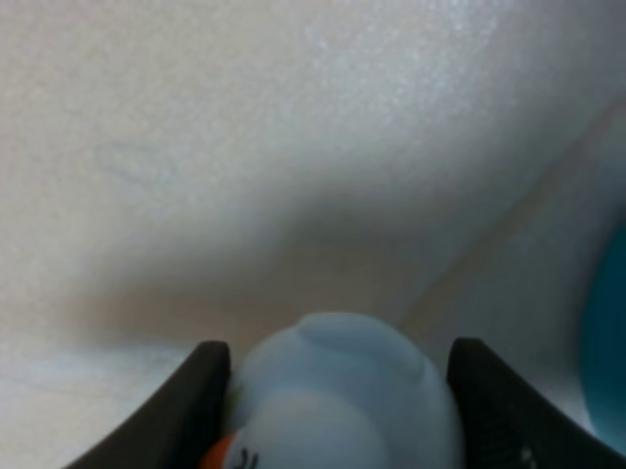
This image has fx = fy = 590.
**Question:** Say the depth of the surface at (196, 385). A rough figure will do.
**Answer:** Roughly 10cm from the viewpoint.

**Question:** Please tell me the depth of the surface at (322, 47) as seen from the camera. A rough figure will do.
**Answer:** I'd estimate 13cm.

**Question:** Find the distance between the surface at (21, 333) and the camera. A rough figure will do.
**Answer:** Looks like 14cm.

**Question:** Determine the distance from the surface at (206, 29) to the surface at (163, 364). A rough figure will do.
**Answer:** Close to 8cm.

